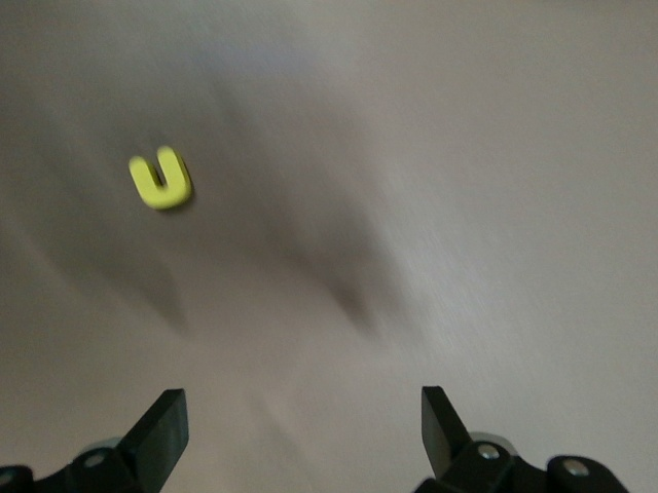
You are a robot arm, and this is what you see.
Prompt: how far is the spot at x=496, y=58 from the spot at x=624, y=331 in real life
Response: 15.6 centimetres

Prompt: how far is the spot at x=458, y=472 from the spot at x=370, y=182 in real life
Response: 13.2 centimetres

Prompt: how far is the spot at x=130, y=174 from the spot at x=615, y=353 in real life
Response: 26.6 centimetres

